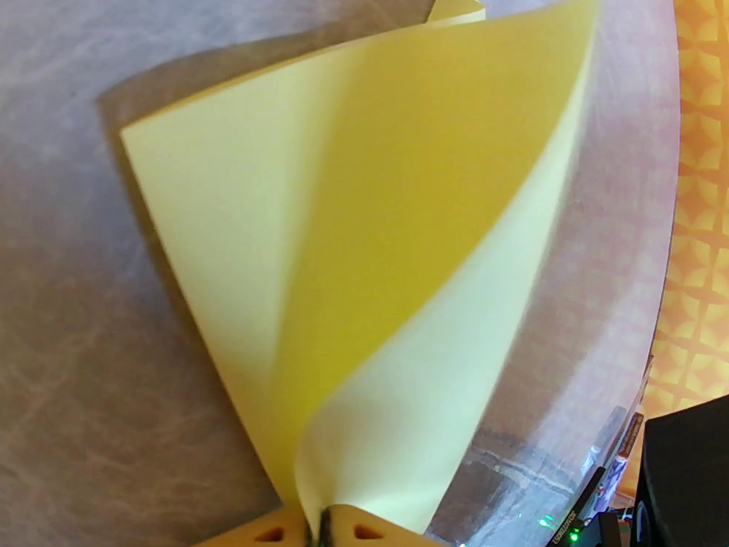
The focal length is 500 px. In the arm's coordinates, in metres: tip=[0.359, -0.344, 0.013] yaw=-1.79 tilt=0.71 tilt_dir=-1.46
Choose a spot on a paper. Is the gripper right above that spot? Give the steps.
Paper: pixel (353, 206)
Going straight down, the gripper lands at: (276, 497)
Error right in the picture ≈ 0.009 m
Error up in the picture ≈ 0.058 m
Picture right, in the arm's axes = (cos(yaw), sin(yaw)) = (cos(-1.79), sin(-1.79)) = (-0.217, -0.976)
Picture up, in the arm's axes = (-sin(yaw), cos(yaw)) = (0.976, -0.217)
Move = error right × picture right + error up × picture up = 0.009 × (-0.217, -0.976) + 0.058 × (0.976, -0.217) = (0.055, -0.021) m
Goal = tip + move = (0.359, -0.344) + (0.055, -0.021) = (0.414, -0.365) m
Distance to move = √(0.055² + (-0.021)²) = 0.059 m
Lined up (within 0.02 m)? 0.059 ≥ 0.02, so no
